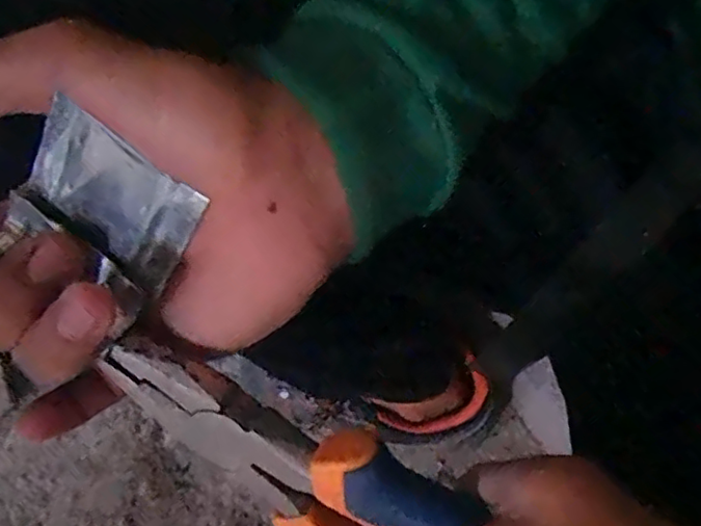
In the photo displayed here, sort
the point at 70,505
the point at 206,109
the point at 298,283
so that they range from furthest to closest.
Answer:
the point at 70,505
the point at 298,283
the point at 206,109

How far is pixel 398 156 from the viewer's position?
0.640ft

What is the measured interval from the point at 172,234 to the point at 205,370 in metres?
0.043

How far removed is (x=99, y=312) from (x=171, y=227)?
0.105ft

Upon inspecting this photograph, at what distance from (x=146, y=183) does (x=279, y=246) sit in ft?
0.141

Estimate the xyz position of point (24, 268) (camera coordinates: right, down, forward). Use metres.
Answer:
(-0.095, 0.002, 0.190)

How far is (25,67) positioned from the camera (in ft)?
0.601

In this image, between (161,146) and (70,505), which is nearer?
(161,146)

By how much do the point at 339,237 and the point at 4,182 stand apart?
0.534ft

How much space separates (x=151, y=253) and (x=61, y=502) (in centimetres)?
50.0

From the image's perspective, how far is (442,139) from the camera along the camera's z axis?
200mm

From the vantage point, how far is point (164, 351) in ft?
0.661

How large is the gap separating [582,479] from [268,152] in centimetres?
12.0

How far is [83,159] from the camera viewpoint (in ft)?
0.634

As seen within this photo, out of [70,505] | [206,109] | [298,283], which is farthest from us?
[70,505]

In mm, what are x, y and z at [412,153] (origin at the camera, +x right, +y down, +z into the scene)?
(19, -33, 197)

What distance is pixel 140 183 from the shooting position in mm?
189

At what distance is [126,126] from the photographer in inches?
6.84

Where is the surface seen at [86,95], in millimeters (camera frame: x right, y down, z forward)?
(-69, -44, 170)

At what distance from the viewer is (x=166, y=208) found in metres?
0.189

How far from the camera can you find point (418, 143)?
0.196 meters

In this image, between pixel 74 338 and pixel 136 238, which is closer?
pixel 74 338
